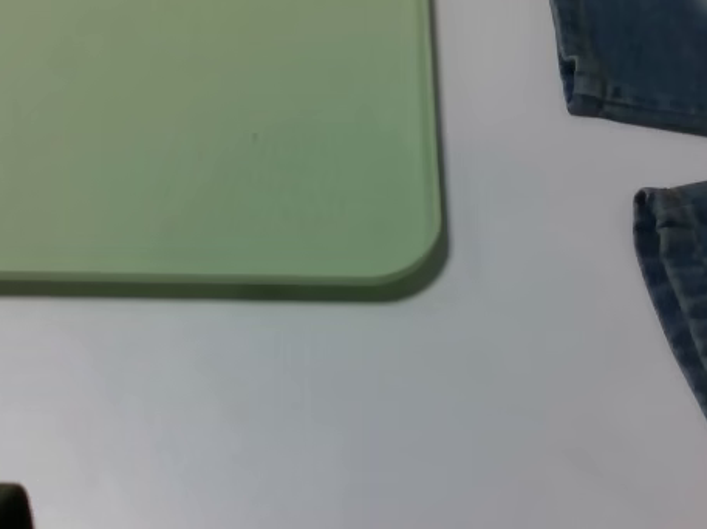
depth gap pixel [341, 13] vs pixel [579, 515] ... 12.0 cm
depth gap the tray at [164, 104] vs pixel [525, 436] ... 7.8 cm
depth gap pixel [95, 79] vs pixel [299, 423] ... 8.5 cm
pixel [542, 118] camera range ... 42.1 cm
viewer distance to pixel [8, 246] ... 37.6 cm
